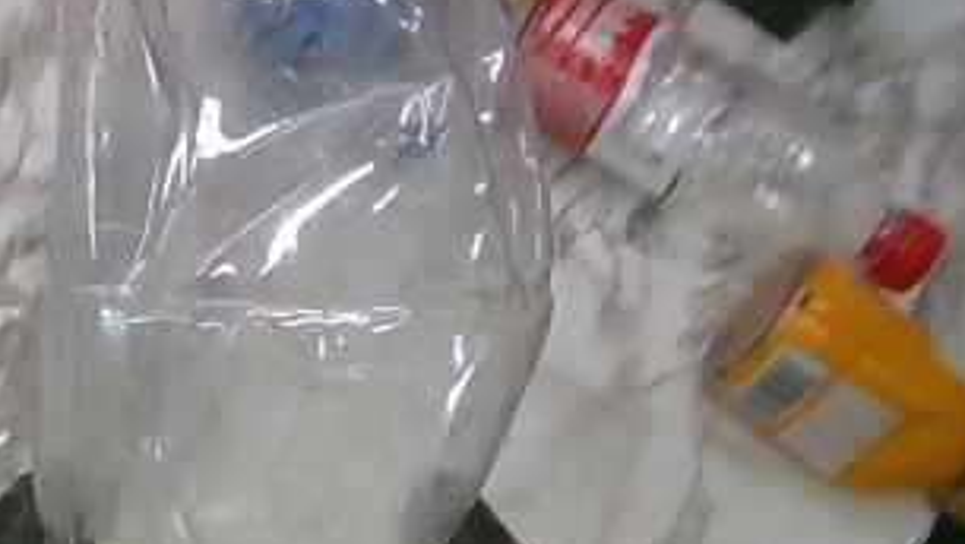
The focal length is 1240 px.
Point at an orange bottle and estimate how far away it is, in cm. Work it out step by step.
Position in the image: (814, 365)
Endpoints: (828, 478), (928, 344)
Size in the image = sqrt((928 - 828)**2 + (478 - 344)**2) = 167 px
Real size ~ 6.0 cm
Depth = focal length * real size / size in the image = 1240 * 6.0 / 167 = 44.6 cm
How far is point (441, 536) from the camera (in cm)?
12.2
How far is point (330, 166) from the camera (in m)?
0.105
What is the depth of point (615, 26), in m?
0.486
